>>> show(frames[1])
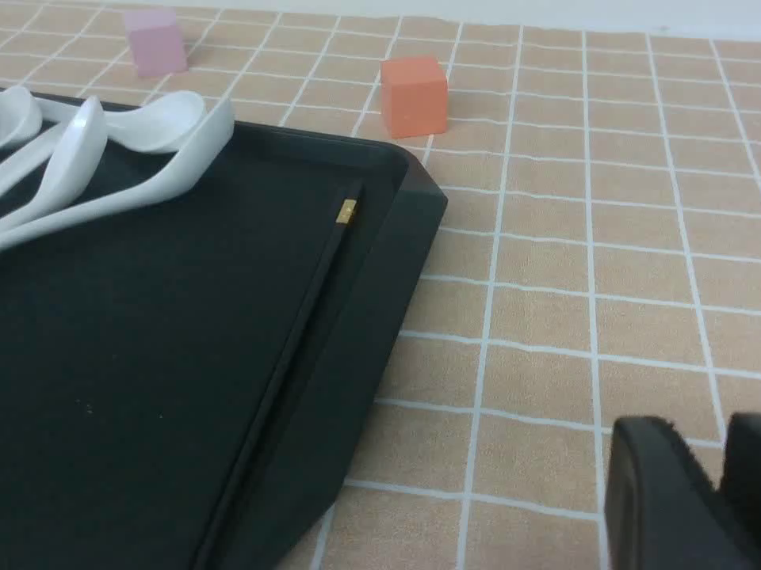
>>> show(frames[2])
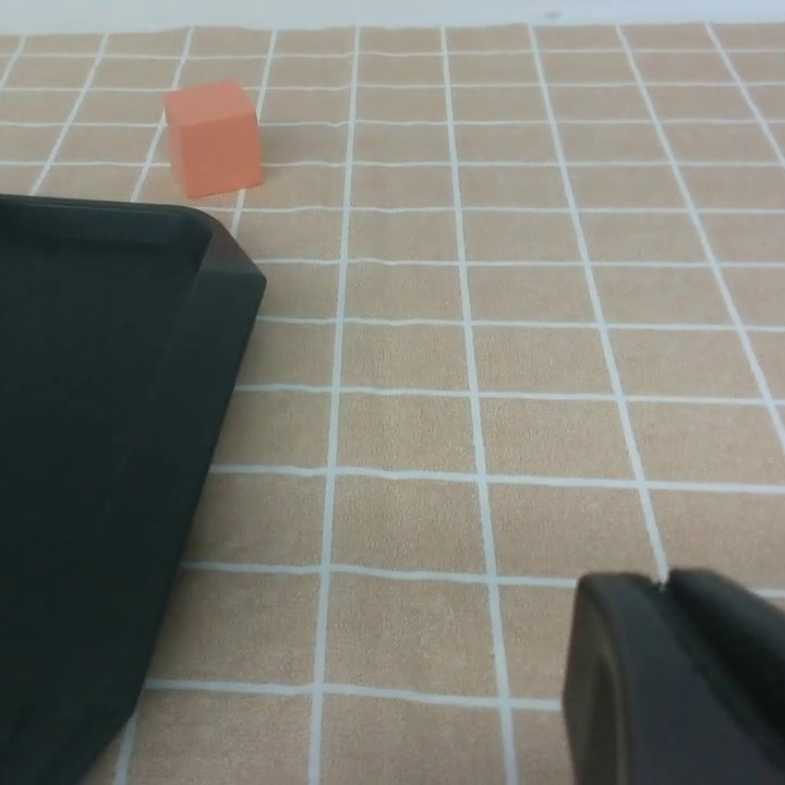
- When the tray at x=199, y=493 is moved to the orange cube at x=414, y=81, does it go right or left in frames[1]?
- right
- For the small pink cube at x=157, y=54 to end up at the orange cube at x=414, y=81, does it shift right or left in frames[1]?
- right
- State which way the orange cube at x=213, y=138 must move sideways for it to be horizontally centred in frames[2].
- right
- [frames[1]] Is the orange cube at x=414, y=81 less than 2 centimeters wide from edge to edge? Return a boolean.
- false
